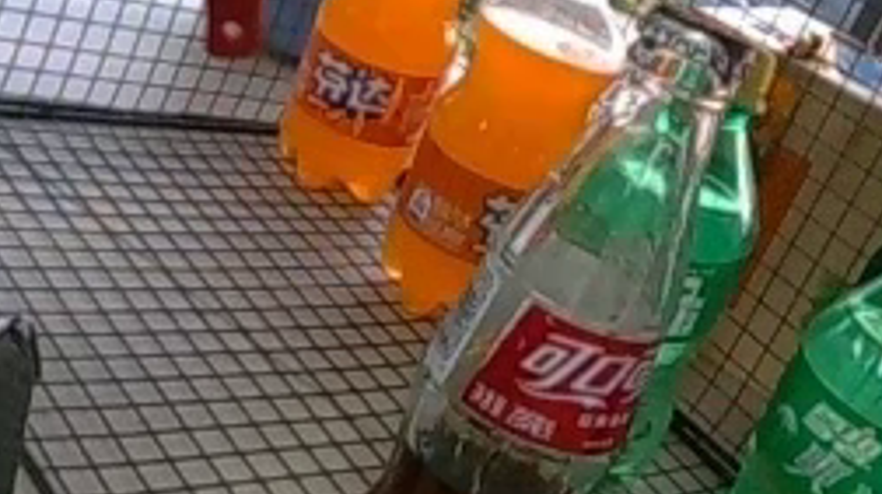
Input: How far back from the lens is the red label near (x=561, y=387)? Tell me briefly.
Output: From the lens, the red label near (x=561, y=387) is about 33.7cm away.
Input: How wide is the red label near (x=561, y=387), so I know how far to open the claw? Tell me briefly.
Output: To fit around the red label near (x=561, y=387), the fingers should spread 3.8cm.
